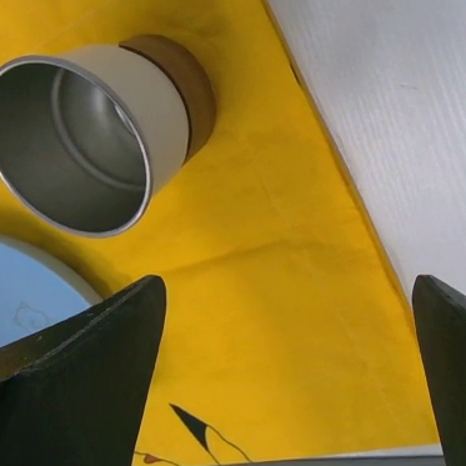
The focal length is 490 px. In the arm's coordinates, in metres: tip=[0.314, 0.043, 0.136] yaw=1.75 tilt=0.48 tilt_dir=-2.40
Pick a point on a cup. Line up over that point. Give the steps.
Cup: at (88, 143)
Where the gripper would land: (353, 151)
Gap right in the picture ≈ -0.133 m
Gap up in the picture ≈ 0.003 m
Picture right, in the arm's axes = (cos(yaw), sin(yaw)) = (cos(1.75), sin(1.75)) = (-0.178, 0.984)
Picture up, in the arm's axes = (-sin(yaw), cos(yaw)) = (-0.984, -0.178)
Move = gap right × picture right + gap up × picture up = -0.133 × (-0.178, 0.984) + 0.003 × (-0.984, -0.178) = (0.021, -0.131) m
Target = tip + move = (0.314, 0.043) + (0.021, -0.131) = (0.335, -0.088) m
Length of the move = √(0.021² + (-0.131)²) = 0.133 m
Lined up before moving (within 0.02 m)? 0.133 ≥ 0.02, so no
